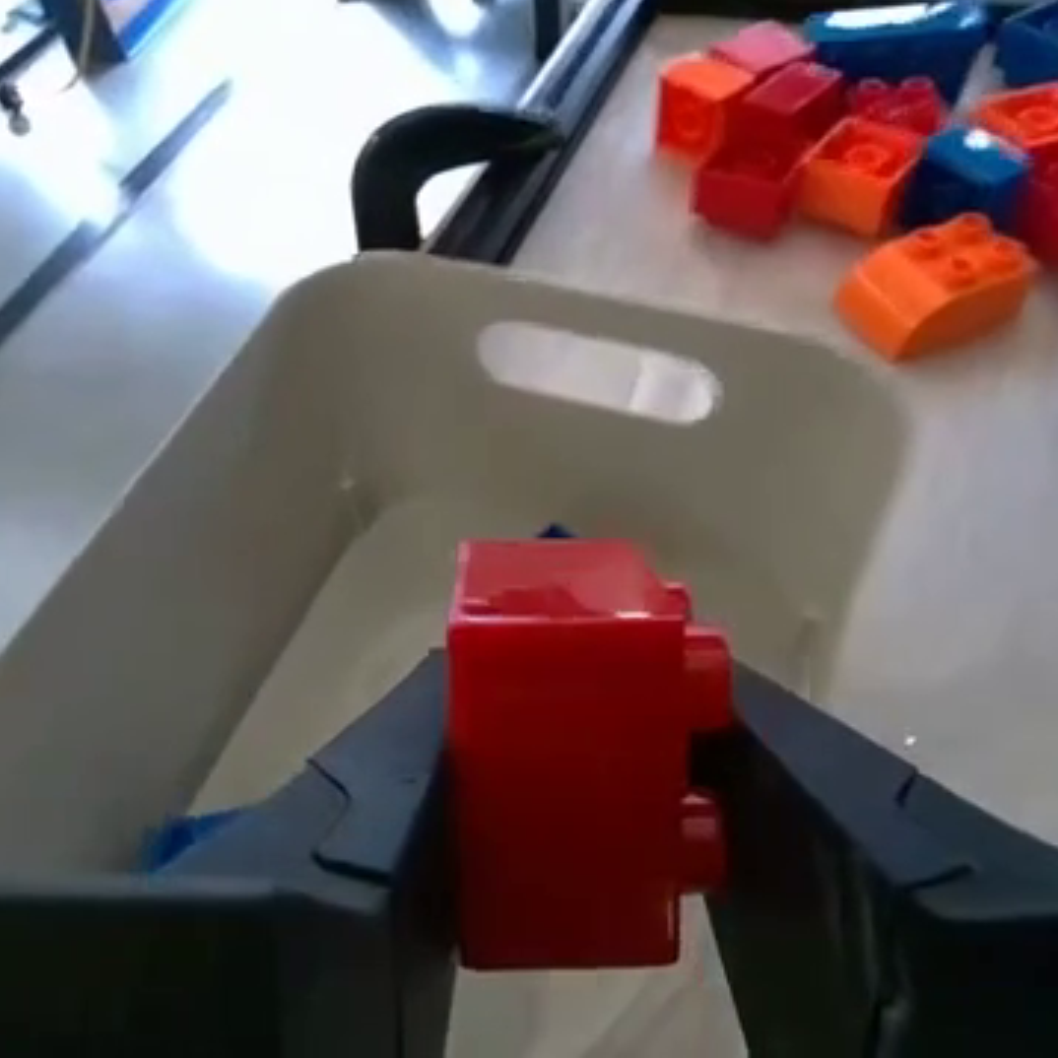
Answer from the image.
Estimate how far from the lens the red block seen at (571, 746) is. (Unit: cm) Its depth is about 8.1 cm.
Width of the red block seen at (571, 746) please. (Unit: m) Something like 0.020 m.
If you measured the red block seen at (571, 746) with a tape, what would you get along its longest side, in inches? It's 1.7 in long.
